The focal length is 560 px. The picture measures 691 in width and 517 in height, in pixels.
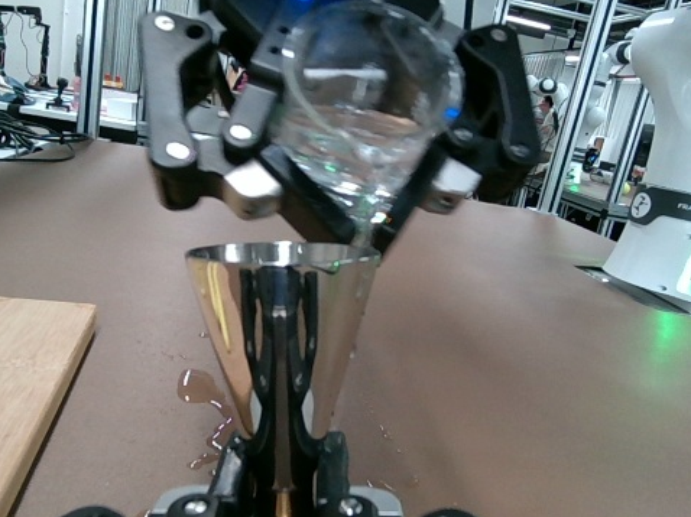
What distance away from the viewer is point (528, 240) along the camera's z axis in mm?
1064

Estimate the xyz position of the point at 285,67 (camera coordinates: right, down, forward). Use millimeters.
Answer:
(-21, -68, 198)

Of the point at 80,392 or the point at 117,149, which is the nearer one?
the point at 80,392

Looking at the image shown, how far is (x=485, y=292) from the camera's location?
2.209 feet

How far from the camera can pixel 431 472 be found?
12.21 inches

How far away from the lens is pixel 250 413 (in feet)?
0.41

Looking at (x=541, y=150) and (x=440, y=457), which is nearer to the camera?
(x=541, y=150)

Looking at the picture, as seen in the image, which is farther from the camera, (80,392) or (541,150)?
(80,392)

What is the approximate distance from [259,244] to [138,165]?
101.0cm

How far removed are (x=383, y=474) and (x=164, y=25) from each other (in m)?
0.24

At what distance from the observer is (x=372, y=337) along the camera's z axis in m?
0.48

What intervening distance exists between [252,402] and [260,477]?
0.02 m

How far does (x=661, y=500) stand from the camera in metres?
0.33

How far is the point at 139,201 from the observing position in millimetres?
782

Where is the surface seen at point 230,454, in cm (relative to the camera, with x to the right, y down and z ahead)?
(-3.0, 5.1, 14.5)

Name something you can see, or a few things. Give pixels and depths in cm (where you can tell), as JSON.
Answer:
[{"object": "cup", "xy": [272, 318], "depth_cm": 11.6}, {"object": "beaker", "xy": [360, 117]}]

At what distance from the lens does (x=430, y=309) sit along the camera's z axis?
57.5cm

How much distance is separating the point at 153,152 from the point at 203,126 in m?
0.02
